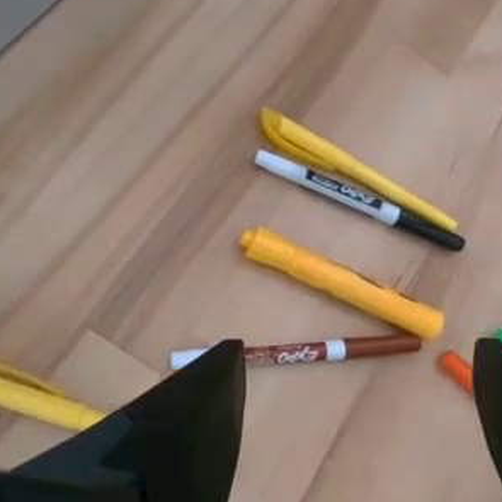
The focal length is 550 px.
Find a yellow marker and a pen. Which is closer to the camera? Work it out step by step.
Yellow marker: at (269, 249), depth ≈ 29.0 cm
Pen: at (349, 196), depth ≈ 32.0 cm
Compare the depths: 29.0 < 32.0
Closer: yellow marker
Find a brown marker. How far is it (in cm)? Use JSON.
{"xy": [346, 349], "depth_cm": 29.5}
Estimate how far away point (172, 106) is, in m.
0.307
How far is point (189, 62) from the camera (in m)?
0.317
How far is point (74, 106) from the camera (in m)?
0.288
